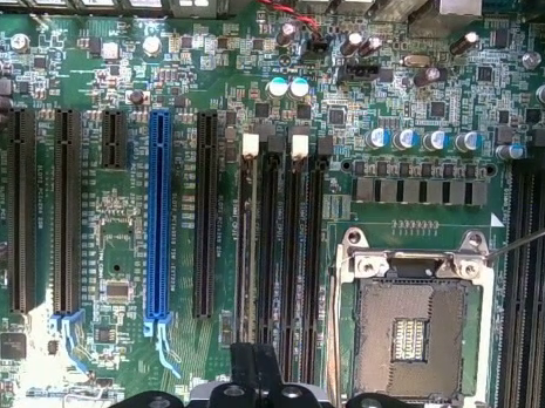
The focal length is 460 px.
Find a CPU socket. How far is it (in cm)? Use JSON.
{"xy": [413, 334], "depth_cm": 21.1}
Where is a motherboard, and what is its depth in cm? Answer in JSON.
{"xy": [196, 82], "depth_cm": 20.5}
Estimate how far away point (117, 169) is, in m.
0.204
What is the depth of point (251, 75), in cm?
20.5
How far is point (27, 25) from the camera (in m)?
0.202
